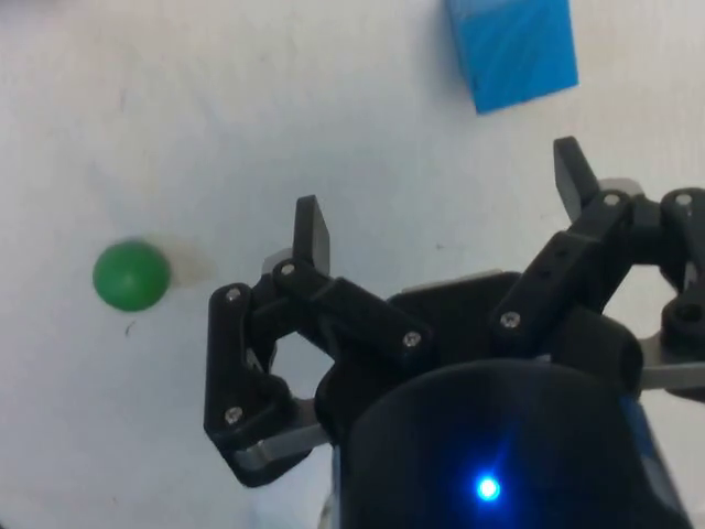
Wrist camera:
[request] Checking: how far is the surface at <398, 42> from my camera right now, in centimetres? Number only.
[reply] 35.7
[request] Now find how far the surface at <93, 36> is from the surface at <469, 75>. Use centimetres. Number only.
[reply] 19.5
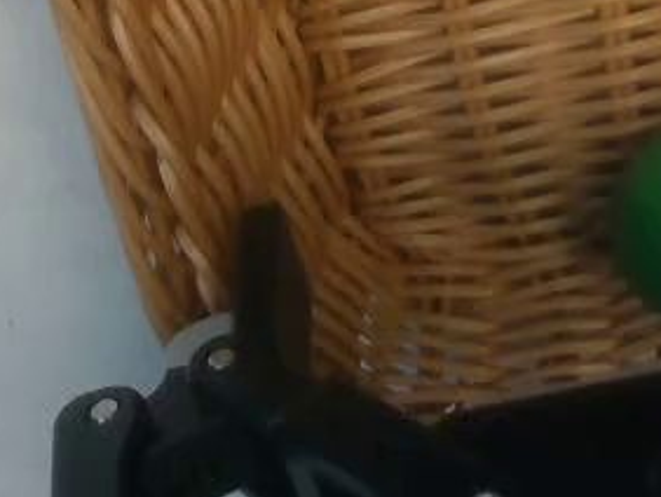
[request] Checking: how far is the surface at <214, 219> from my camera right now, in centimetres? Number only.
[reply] 25.1
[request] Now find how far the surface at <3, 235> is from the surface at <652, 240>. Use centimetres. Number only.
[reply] 14.4
